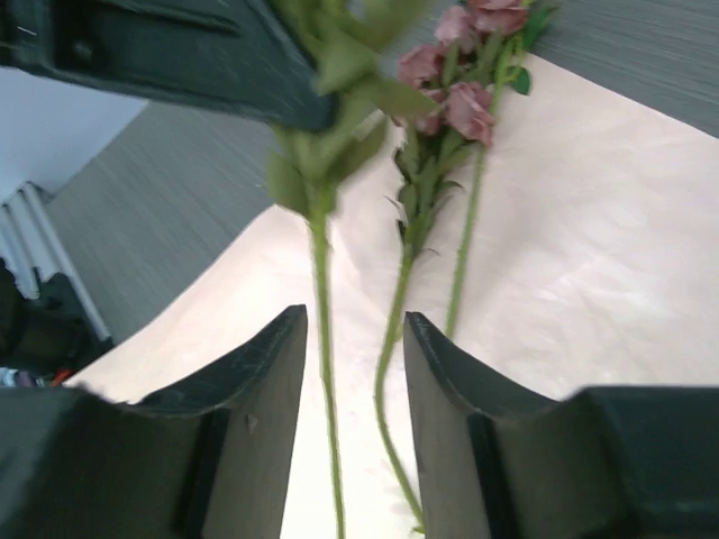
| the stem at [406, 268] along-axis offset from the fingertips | 14 centimeters |
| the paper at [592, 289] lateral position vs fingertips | 16 centimeters right |
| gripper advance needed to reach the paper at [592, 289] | 10 centimeters |
